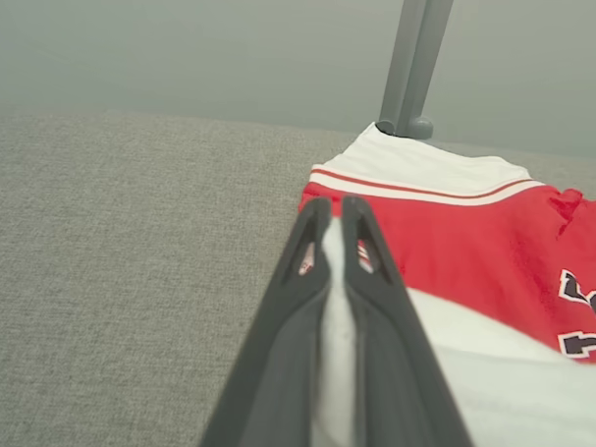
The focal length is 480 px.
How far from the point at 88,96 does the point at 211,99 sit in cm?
17.5

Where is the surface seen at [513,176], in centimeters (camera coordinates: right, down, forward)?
(15.9, -3.5, 34.1)

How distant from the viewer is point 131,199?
11.32 inches

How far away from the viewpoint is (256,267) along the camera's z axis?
0.251 meters

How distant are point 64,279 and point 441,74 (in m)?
0.611

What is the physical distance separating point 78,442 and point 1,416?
0.031 m

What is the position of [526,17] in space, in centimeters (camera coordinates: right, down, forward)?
(32.6, -29.2, 63.5)

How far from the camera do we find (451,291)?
243mm

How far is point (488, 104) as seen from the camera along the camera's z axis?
28.20 inches

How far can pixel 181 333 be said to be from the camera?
216 mm

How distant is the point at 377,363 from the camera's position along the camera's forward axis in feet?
0.229

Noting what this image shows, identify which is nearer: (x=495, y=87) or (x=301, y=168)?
(x=301, y=168)

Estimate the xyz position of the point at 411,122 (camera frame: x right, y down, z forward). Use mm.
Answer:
(182, -160, 732)

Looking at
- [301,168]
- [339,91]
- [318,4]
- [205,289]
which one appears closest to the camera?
[205,289]

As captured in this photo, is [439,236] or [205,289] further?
[439,236]

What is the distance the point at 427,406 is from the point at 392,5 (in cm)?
65.4

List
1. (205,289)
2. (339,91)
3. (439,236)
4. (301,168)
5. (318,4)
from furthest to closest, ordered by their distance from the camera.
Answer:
(339,91) > (318,4) > (301,168) > (439,236) > (205,289)

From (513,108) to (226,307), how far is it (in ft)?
2.145

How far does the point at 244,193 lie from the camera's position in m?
0.304

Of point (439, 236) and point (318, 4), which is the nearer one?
point (439, 236)

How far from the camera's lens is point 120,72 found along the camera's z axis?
67.0 cm

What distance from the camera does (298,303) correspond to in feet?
0.256

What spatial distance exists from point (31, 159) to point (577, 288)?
1.104 feet
